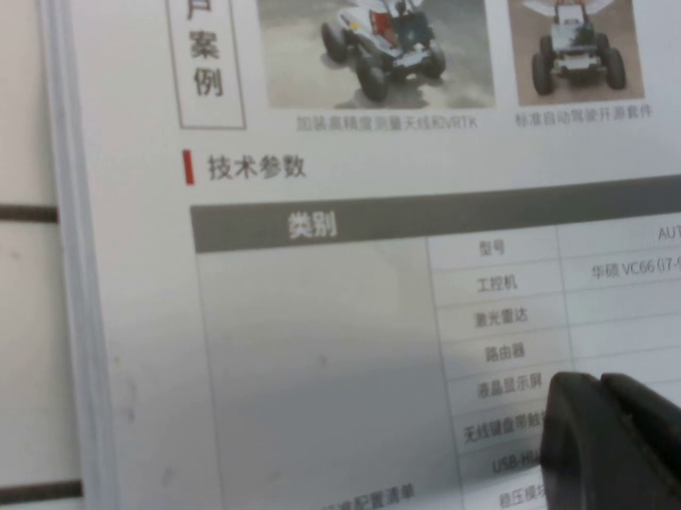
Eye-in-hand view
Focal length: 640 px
the depth at point (x=50, y=54), in m? Round it. Return JSON. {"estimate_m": 0.12}
depth of point (x=16, y=248)
Give it in m. Round it. Return JSON. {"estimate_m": 0.11}
What distance is there between point (x=265, y=448) and point (x=171, y=225), in m? Round it. Return JSON. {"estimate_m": 0.04}
How far away does point (x=229, y=439) sit from the point where this was shot, in m? Round it. Return JSON. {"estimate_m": 0.12}
Work out how far point (x=171, y=225) is from the camera's viewpoint. Give it in m. Round it. Return JSON. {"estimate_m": 0.12}
Estimate the camera's range to point (x=49, y=252). Give it in m. Round it. Return JSON. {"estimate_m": 0.11}
